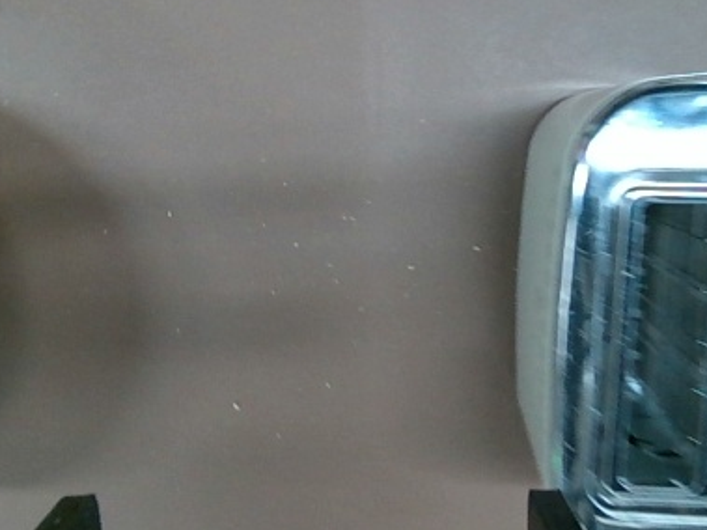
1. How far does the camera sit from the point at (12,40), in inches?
Roughly 20.6in.
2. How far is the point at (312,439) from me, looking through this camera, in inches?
Roughly 21.8in.
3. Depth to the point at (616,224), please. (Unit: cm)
Roughly 32.1cm.
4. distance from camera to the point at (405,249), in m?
Roughly 0.516m.
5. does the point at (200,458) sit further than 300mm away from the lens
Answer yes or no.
Yes.
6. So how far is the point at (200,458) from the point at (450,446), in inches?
Roughly 7.6in.
